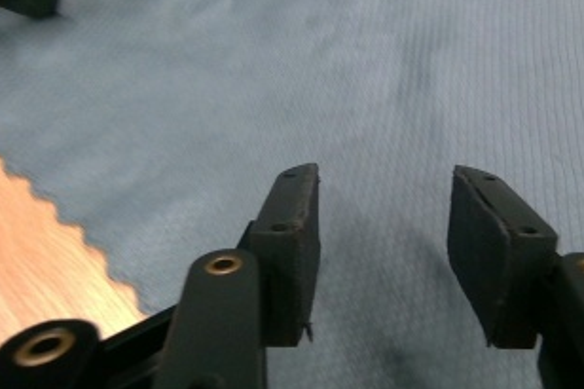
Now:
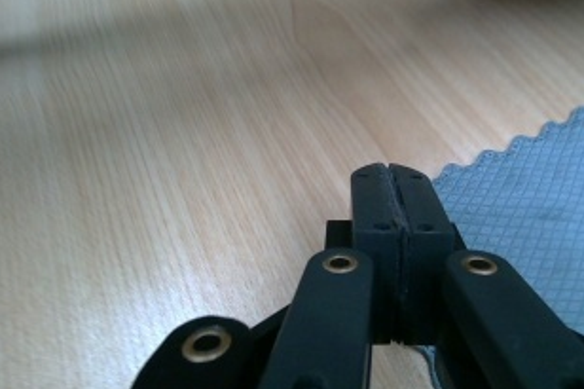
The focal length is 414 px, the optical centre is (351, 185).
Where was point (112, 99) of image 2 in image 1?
out of view
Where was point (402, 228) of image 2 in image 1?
on the gripper
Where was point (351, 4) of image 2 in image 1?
out of view
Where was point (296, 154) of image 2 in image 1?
out of view
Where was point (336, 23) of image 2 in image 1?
out of view
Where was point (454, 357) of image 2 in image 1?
on the gripper
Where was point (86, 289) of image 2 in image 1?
out of view
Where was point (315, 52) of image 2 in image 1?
out of view
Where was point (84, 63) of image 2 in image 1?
out of view
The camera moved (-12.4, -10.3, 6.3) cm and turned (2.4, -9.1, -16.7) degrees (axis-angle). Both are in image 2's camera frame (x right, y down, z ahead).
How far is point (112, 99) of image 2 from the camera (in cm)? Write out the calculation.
In image 1: out of view, so can't triangulate
Estimated depth ≈ 14.9 cm
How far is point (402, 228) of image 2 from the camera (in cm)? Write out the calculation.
In image 1: it moves with the camera, so can't triangulate
Estimated depth ≈ 8.0 cm
